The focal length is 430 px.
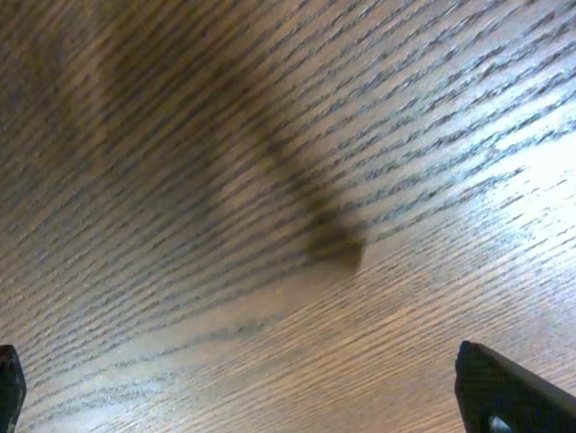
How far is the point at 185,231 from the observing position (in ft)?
0.362

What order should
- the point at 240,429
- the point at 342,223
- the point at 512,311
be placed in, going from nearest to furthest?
the point at 342,223, the point at 512,311, the point at 240,429

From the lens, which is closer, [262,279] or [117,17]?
[117,17]

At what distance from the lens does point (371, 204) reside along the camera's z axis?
0.363 feet

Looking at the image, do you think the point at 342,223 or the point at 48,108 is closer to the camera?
the point at 48,108

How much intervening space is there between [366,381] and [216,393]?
5.0 cm

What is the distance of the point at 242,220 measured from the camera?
110 mm

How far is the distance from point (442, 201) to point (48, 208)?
0.326ft

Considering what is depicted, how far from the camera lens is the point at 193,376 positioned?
0.139 metres

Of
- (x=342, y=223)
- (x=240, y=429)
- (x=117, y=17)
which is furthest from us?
(x=240, y=429)

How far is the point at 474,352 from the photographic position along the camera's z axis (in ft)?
0.306

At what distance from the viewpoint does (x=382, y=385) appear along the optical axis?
146 mm

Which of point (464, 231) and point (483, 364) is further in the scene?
point (464, 231)

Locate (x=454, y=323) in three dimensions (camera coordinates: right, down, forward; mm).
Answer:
(48, 31, 134)

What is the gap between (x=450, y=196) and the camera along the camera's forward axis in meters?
0.111

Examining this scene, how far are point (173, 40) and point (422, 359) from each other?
11.7cm

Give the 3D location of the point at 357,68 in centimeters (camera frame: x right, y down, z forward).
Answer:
(1.4, -3.1, 9.3)

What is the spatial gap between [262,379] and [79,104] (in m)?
0.100

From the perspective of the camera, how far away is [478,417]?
0.291 ft

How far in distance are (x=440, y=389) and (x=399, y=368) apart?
0.72 inches

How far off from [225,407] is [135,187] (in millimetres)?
87

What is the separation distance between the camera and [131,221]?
4.24 inches

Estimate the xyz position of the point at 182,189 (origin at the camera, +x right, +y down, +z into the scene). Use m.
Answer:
(-0.026, -0.007, 0.104)
